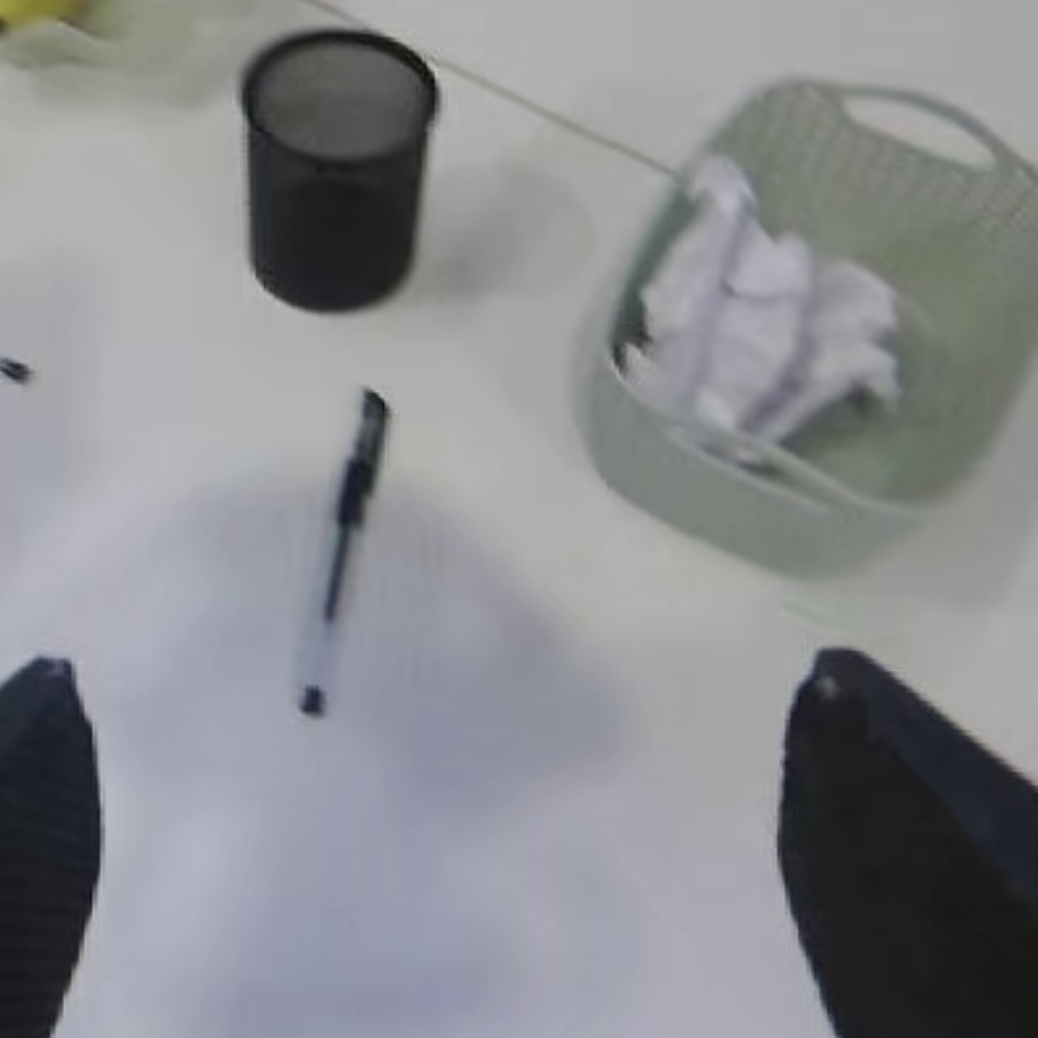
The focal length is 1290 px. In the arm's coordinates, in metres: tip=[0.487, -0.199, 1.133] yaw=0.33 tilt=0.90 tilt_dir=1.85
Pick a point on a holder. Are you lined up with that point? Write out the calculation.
Holder: at (338, 167)
Spot straight below the gripper: (355, 974)
Gap right in the image ≈ -0.013 m
Gap up in the image ≈ 0.290 m
Image right, in the arm's axes = (cos(yaw), sin(yaw)) = (cos(0.33), sin(0.33)) = (0.946, 0.324)
Image up, in the arm's axes = (-sin(yaw), cos(yaw)) = (-0.324, 0.946)
Move = gap right × image right + gap up × image up = -0.013 × (0.946, 0.324) + 0.290 × (-0.324, 0.946) = (-0.106, 0.270) m
Target = tip + move = (0.487, -0.199) + (-0.106, 0.270) = (0.381, 0.071) m
Distance to move = √((-0.106)² + 0.270²) = 0.290 m
Lined up (within 0.02 m)? 0.290 ≥ 0.02, so no
